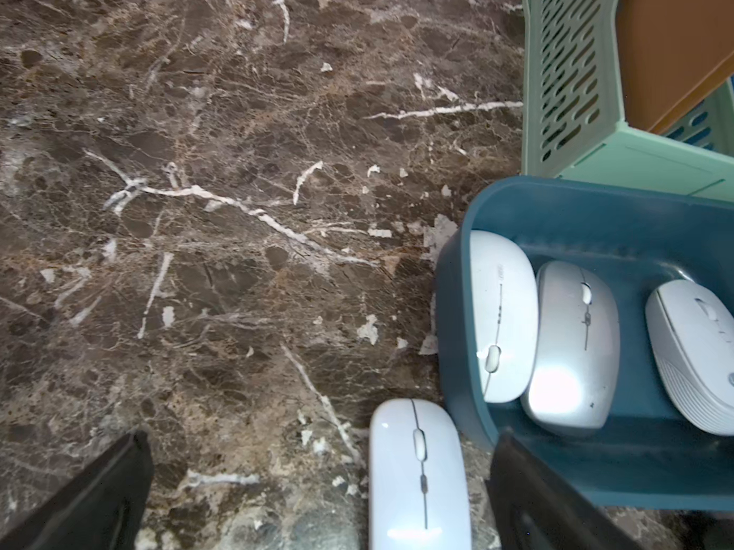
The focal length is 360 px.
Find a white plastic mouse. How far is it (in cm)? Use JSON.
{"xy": [418, 473], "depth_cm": 19.9}
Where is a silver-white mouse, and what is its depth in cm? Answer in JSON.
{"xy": [569, 394], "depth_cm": 22.2}
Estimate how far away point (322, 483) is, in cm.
21.4
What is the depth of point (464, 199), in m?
0.287
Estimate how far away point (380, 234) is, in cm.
26.9
